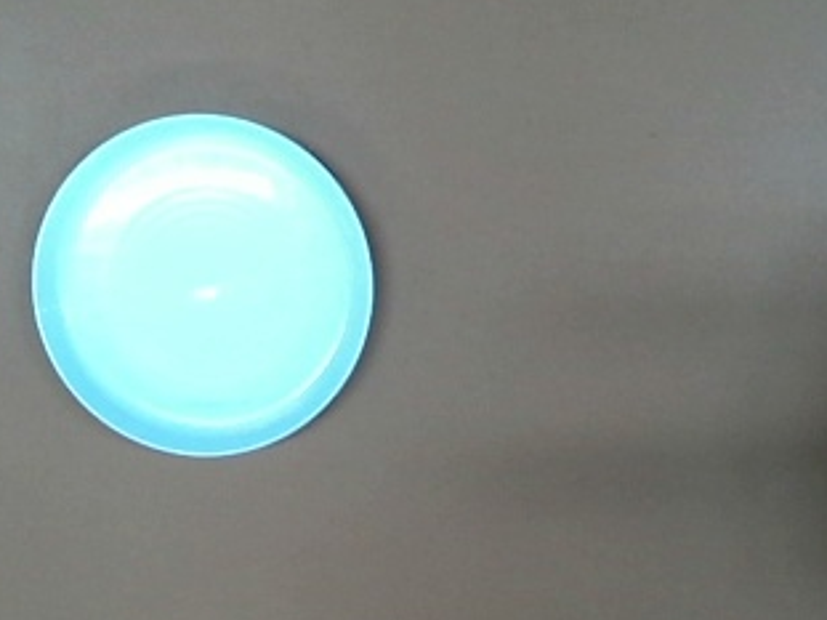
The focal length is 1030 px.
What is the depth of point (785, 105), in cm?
56.3
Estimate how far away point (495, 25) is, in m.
0.56
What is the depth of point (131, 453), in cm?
59.2
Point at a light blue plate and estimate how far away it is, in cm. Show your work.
Position in the image: (200, 267)
Edge pixels: (81, 162), (324, 405)
Span in the image = √((324 − 81)² + (405 − 162)²) = 344 px
Real span ≈ 18.6 cm
Depth = focal length × real span ÷ span in the image = 1030 × 18.6 ÷ 344 = 55.7 cm
